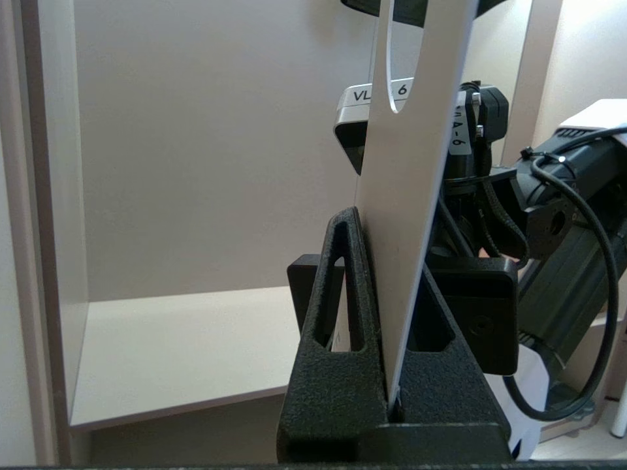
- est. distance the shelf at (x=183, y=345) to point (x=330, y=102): 67.3 cm
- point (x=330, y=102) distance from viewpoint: 108.4 cm
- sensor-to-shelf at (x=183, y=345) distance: 90.8 cm
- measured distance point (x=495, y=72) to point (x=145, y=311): 111.8 cm
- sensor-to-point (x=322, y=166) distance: 113.8 cm
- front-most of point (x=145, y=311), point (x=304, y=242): Point (x=145, y=311)
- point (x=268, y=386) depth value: 80.9 cm
